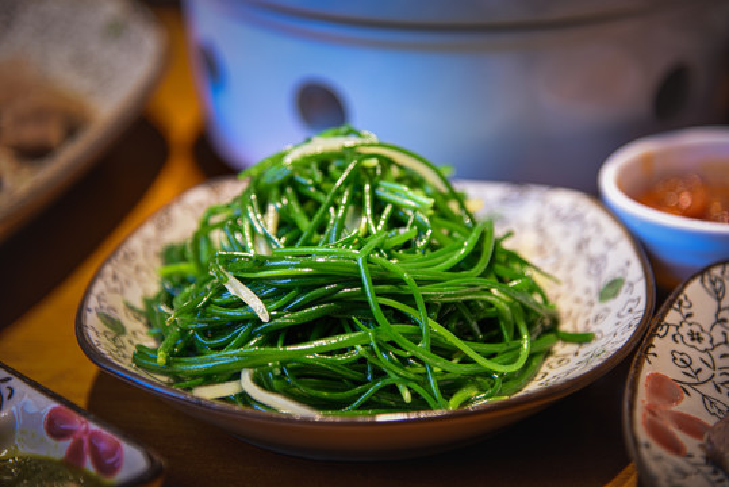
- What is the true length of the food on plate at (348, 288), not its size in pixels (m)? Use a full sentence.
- At full length, the food on plate at (348, 288) measures close to 0.146 m.
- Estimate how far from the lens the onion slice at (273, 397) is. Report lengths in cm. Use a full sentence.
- The z-distance from the camera to the onion slice at (273, 397) is 31.3 cm.
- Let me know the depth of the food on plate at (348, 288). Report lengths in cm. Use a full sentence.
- The food on plate at (348, 288) is at a depth of 32.9 cm.
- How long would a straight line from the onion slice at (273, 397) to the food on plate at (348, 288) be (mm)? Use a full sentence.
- From the onion slice at (273, 397) to the food on plate at (348, 288) it is 43 mm.
